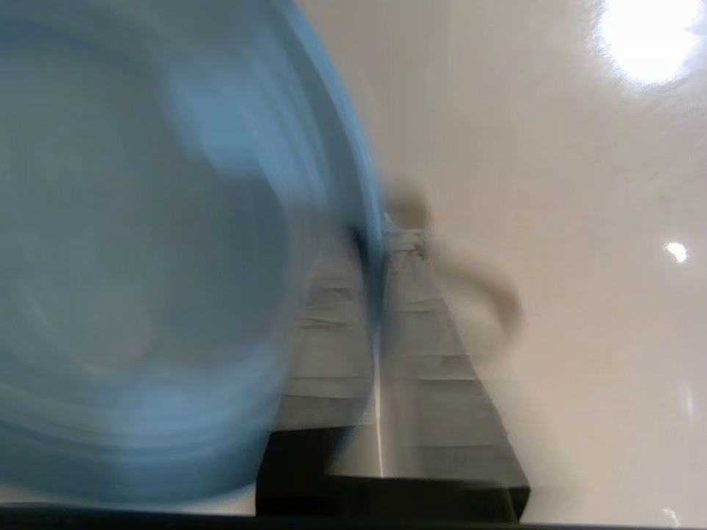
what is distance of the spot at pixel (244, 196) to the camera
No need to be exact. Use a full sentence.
The distance from the camera to the spot at pixel (244, 196) is 15 cm.

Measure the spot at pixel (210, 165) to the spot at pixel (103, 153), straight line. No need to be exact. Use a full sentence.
Taking depth into account, the spot at pixel (210, 165) and the spot at pixel (103, 153) are 3 cm apart.

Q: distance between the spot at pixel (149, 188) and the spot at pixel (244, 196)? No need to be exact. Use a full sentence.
The distance from the spot at pixel (149, 188) to the spot at pixel (244, 196) is 3 cm.

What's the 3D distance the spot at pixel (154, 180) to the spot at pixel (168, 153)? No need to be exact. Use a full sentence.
The direct distance between the spot at pixel (154, 180) and the spot at pixel (168, 153) works out to 1 cm.

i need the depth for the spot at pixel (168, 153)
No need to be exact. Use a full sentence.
Looking through the camera, the spot at pixel (168, 153) is about 15 cm away.

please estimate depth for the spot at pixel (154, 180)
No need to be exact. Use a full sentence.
Looking through the camera, the spot at pixel (154, 180) is about 15 cm away.

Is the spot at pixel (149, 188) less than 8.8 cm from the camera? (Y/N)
N

